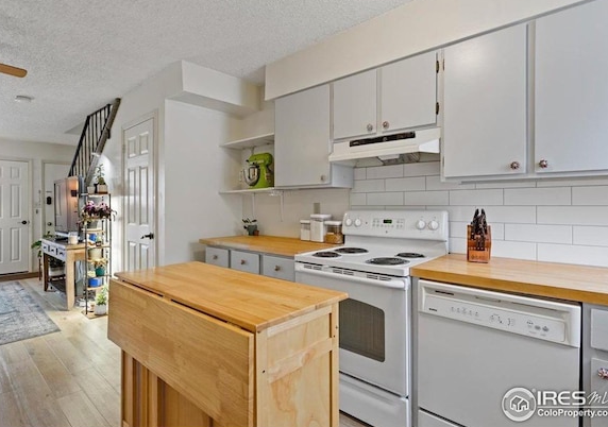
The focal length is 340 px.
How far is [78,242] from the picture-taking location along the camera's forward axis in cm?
423

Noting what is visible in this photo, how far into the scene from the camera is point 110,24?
2334 mm

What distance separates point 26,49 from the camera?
2668 mm

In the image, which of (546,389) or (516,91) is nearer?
(546,389)

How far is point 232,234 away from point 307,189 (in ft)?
3.55

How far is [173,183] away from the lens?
10.3ft

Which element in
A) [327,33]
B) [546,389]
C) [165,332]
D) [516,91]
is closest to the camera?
[165,332]

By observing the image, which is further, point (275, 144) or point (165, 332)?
point (275, 144)

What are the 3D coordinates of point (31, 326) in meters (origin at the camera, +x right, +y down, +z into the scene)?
(-2.79, 1.16, 3.38)

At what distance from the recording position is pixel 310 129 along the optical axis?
8.80ft

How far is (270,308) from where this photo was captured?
1.05 meters

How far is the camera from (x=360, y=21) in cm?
236

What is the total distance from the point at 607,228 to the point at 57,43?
3805 millimetres

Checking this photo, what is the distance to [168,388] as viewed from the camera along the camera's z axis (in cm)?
137

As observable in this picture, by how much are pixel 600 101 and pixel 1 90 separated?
5.04 metres

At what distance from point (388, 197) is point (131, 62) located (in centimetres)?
249

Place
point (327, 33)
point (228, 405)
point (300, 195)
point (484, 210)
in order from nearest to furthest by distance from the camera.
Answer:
point (228, 405) → point (484, 210) → point (327, 33) → point (300, 195)

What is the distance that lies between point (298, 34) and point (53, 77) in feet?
8.21

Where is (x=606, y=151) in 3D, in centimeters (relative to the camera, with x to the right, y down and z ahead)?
(135, -28, 157)

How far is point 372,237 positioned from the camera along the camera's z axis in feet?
8.35

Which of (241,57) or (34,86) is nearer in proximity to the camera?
(241,57)

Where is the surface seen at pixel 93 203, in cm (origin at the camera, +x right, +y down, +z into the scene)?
(-243, -12, 384)

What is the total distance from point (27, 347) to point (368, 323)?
298cm
